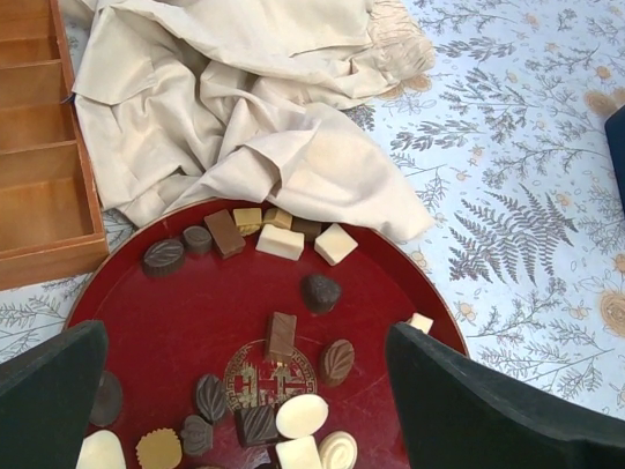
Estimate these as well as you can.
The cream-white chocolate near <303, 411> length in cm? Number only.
3.9

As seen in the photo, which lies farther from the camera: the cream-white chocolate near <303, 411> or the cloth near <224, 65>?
cloth

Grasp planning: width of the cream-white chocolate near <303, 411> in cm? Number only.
2.6

